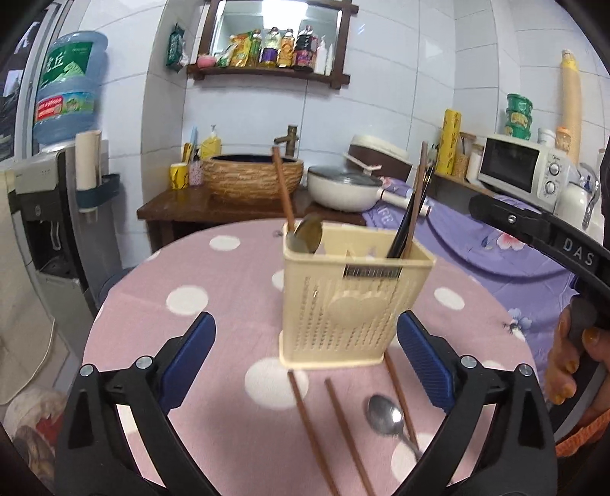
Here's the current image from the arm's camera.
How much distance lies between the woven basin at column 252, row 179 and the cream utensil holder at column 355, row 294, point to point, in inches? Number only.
23.4
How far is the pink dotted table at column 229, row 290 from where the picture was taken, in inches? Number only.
14.4
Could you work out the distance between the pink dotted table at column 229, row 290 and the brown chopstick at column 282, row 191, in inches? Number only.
8.4
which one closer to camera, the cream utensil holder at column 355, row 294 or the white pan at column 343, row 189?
cream utensil holder
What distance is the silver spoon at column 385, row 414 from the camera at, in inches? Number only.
7.2
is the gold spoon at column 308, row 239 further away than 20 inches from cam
No
